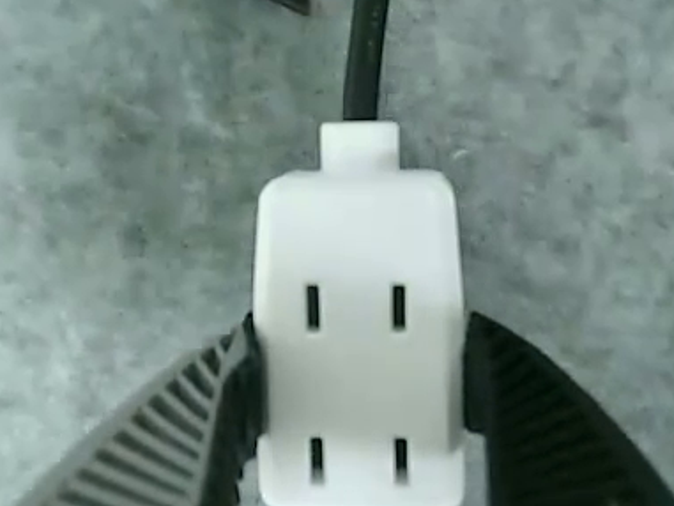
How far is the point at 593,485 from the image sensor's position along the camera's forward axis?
0.289 feet

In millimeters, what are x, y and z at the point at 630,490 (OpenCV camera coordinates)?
(32, 26, 87)

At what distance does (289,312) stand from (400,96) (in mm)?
51

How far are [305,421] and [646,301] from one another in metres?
0.068

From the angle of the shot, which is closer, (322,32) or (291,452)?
(291,452)

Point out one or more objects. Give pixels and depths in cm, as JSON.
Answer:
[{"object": "white outlet socket", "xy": [356, 260], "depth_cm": 11.8}]

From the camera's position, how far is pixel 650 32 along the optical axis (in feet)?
0.438

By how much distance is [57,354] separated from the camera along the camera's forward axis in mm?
180

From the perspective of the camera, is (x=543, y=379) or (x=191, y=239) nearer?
(x=543, y=379)

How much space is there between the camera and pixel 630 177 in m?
0.140

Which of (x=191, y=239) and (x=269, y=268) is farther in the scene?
(x=191, y=239)

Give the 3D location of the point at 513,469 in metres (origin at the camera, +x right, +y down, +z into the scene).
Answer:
(0.020, 0.024, 0.091)

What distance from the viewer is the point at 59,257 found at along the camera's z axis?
17.4cm

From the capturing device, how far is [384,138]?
0.120m

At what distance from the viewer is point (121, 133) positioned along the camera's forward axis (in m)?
0.164

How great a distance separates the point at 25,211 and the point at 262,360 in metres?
0.080

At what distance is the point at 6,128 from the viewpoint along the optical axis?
170 millimetres

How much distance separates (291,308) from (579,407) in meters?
0.043
